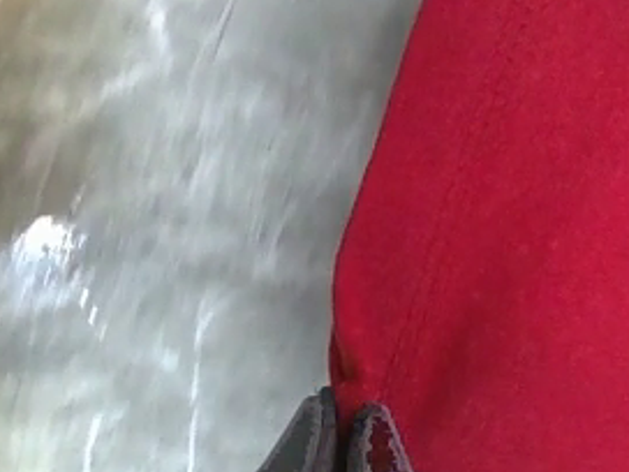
[request] What distance is the surface at [294, 433] from the camera at?
[reply] ~4.9 inches
[request] Work out how far the surface at [327, 463] is from the camera's viewpoint.
[reply] ~4.4 inches
[request] What's the camera's distance to the surface at [348, 133]?
[reply] ~7.5 inches
[request] please estimate depth for the surface at [576, 40]
[reply] ~7.3 inches
[request] What is the distance between the surface at [313, 42] and the surface at [292, 160], measured point to point?
[reply] ~0.9 inches
[request] What is the direct line distance between the surface at [294, 433] and the surface at [348, 133]?
[reply] ~3.2 inches
[request] For the log: distance between the surface at [327, 463] and the surface at [56, 345]?
[reply] ~3.9 inches
[request] Determine whether the surface at [313, 42] is located at a distance greater than 4 inches from the camera. Return a boolean.
[reply] true
